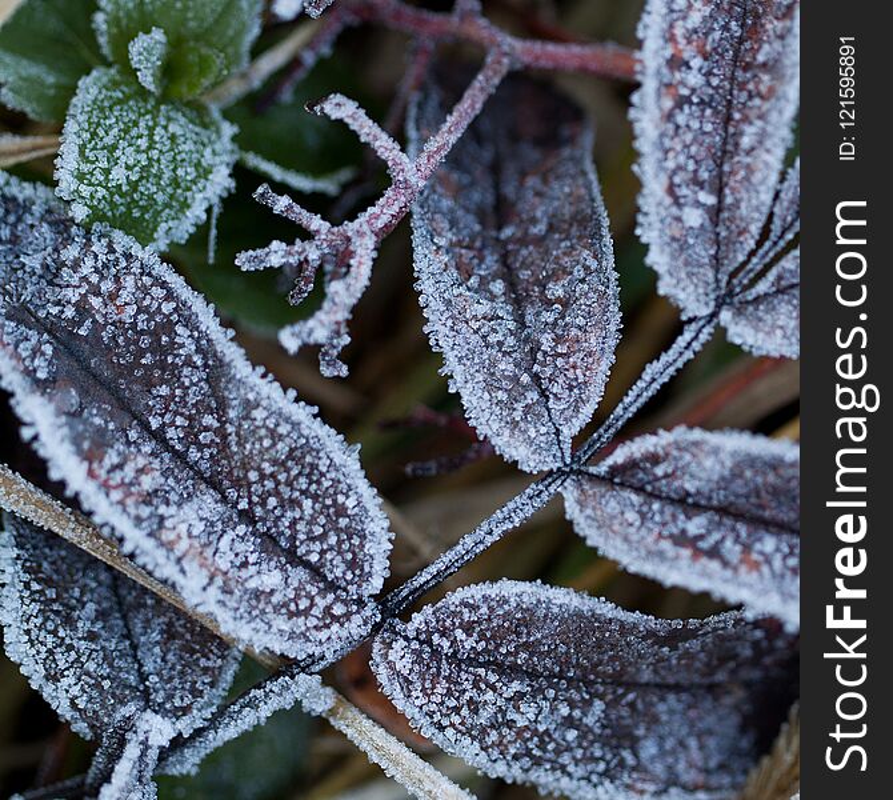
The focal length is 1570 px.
Operator: What's the 3D distance the twig at column 369, row 224 to the green leaf at column 141, row 159? Measure in centimeters. A rough figure will do. Say it as you would aloud.
Robot: two centimetres
